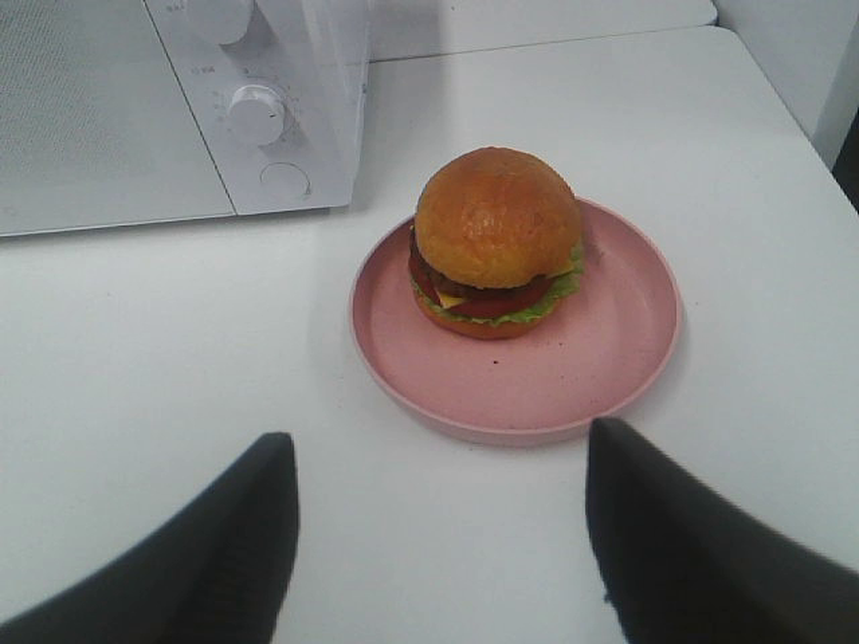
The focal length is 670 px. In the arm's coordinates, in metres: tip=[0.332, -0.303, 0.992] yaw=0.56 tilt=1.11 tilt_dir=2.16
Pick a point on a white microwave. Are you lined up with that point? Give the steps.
White microwave: pixel (161, 106)
Going straight down, the gripper lands: below the picture
Gap right in the picture ≈ -0.186 m
Gap up in the picture ≈ 0.353 m
Picture right, in the arm's axes = (cos(yaw), sin(yaw)) = (cos(0.56), sin(0.56)) = (0.847, 0.531)
Picture up, in the arm's axes = (-sin(yaw), cos(yaw)) = (-0.531, 0.847)
Move = gap right × picture right + gap up × picture up = -0.186 × (0.847, 0.531) + 0.353 × (-0.531, 0.847) = (-0.345, 0.200) m
Target = tip + move = (0.332, -0.303) + (-0.345, 0.200) = (-0.013, -0.103) m
Distance to move = √((-0.345)² + 0.200²) = 0.399 m
Lined up (within 0.02 m)? 0.399 ≥ 0.02, so no
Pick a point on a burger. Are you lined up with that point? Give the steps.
Burger: pixel (494, 240)
Going straight down, the gripper lands: below the picture
Gap right in the picture ≈ 0.028 m
Gap up in the picture ≈ 0.228 m
Picture right, in the arm's axes = (cos(yaw), sin(yaw)) = (cos(0.56), sin(0.56)) = (0.847, 0.531)
Picture up, in the arm's axes = (-sin(yaw), cos(yaw)) = (-0.531, 0.847)
Move = gap right × picture right + gap up × picture up = 0.028 × (0.847, 0.531) + 0.228 × (-0.531, 0.847) = (-0.097, 0.208) m
Target = tip + move = (0.332, -0.303) + (-0.097, 0.208) = (0.235, -0.095) m
Distance to move = √((-0.097)² + 0.208²) = 0.230 m
Lined up (within 0.02 m)? 0.230 ≥ 0.02, so no
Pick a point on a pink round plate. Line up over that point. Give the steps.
Pink round plate: pixel (563, 377)
Going straight down, the gripper lands: below the picture
Gap right in the picture ≈ 0.070 m
Gap up in the picture ≈ 0.190 m
Picture right, in the arm's axes = (cos(yaw), sin(yaw)) = (cos(0.56), sin(0.56)) = (0.847, 0.531)
Picture up, in the arm's axes = (-sin(yaw), cos(yaw)) = (-0.531, 0.847)
Move = gap right × picture right + gap up × picture up = 0.070 × (0.847, 0.531) + 0.190 × (-0.531, 0.847) = (-0.042, 0.198) m
Target = tip + move = (0.332, -0.303) + (-0.042, 0.198) = (0.290, -0.105) m
Distance to move = √((-0.042)² + 0.198²) = 0.202 m
Lined up to begin with (within 0.02 m)? 0.202 ≥ 0.02, so no
